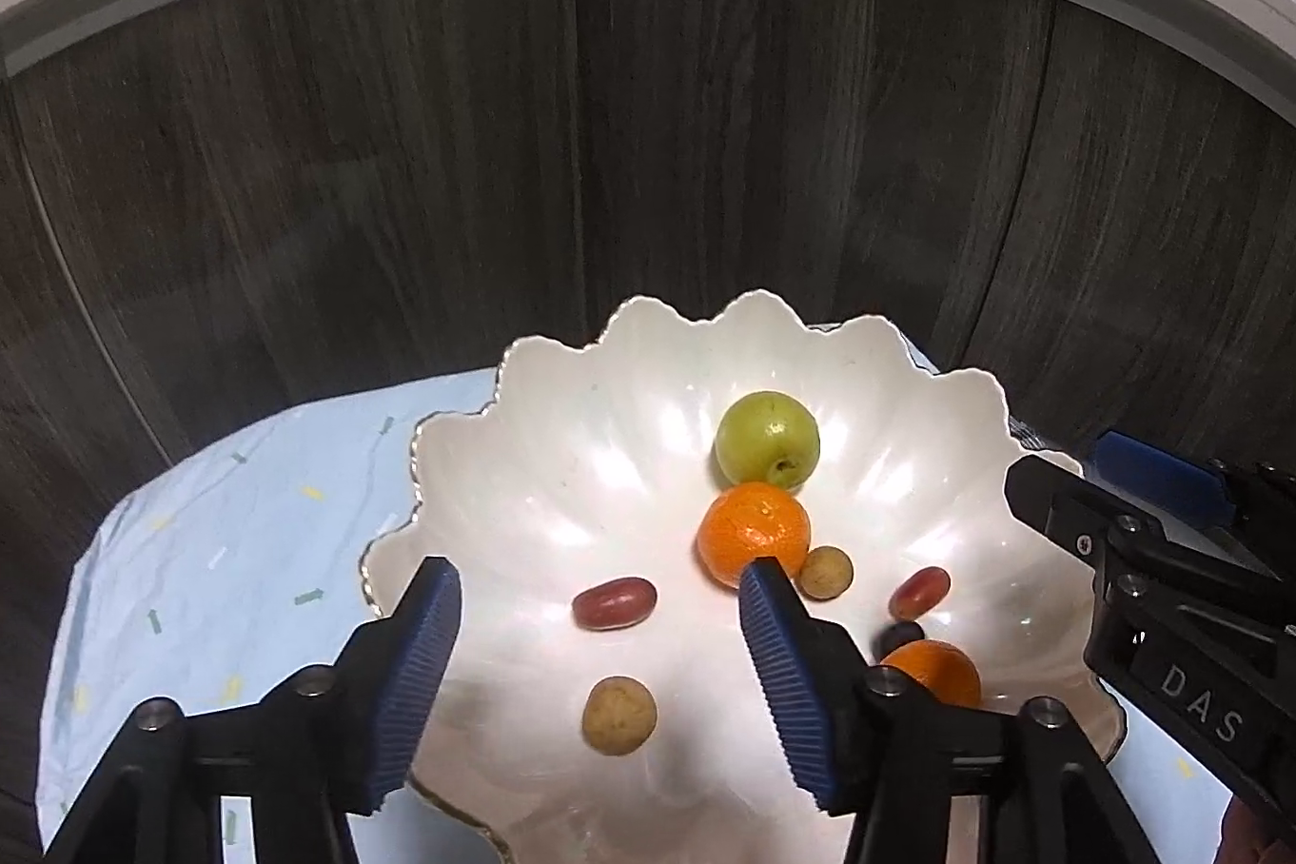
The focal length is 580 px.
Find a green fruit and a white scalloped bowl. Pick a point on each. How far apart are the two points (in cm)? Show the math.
Green fruit: at (767, 435), depth ≈ 24.2 cm
White scalloped bowl: at (582, 478), depth ≈ 26.5 cm
Offset in the image plane ≈ 8.2 cm
Depth offset = 26.5 − 24.2 = 2.3 cm
Straight-line distance = √(offset in the image plane² + depth offset²) = √(8.2² + 2.3²) = 8.5 cm
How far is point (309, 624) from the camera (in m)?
0.225
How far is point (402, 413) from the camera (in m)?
0.322
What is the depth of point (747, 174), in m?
0.421
